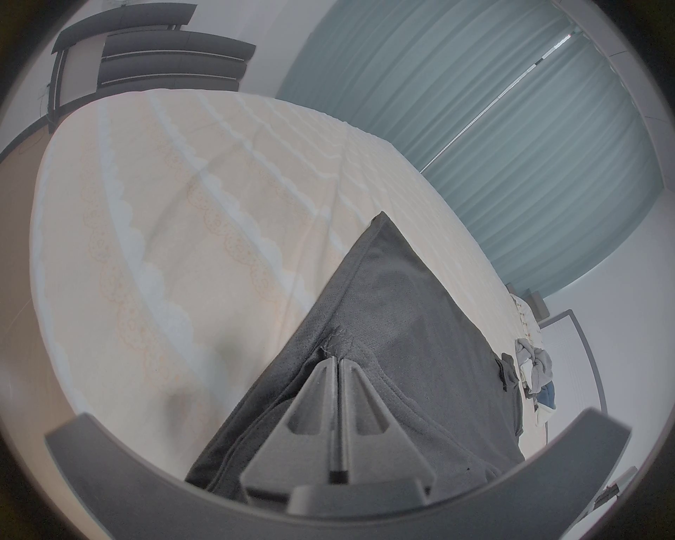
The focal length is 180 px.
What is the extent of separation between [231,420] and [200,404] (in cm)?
1.7

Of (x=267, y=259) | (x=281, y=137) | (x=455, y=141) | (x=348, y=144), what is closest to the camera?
(x=267, y=259)

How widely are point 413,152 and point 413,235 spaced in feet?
4.361

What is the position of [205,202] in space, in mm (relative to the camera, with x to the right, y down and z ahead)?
(-99, -51, 115)

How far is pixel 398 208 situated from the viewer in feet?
1.117

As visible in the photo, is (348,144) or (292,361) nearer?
(292,361)

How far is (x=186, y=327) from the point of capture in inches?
2.98

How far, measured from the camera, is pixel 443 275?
304 millimetres

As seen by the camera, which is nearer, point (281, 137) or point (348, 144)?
point (281, 137)

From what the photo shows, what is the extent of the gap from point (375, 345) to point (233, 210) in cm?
15.1

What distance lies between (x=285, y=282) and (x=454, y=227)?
0.785m

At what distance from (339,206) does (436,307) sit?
178mm

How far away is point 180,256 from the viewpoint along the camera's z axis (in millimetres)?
89

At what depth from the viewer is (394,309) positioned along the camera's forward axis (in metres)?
0.166

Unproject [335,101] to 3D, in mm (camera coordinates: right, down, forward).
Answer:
(-11, -1509, 1270)

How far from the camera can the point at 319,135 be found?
0.328 m

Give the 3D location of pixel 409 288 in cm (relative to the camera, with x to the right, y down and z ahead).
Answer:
(8.3, 2.1, 19.9)

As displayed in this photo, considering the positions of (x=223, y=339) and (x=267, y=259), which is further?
(x=267, y=259)

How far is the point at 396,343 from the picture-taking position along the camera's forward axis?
0.478 feet

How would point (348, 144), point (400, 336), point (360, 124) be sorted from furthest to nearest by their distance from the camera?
point (360, 124)
point (348, 144)
point (400, 336)

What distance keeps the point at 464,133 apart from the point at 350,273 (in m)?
1.576

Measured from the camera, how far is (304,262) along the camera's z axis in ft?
0.463

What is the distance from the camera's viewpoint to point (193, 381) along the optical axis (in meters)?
0.066
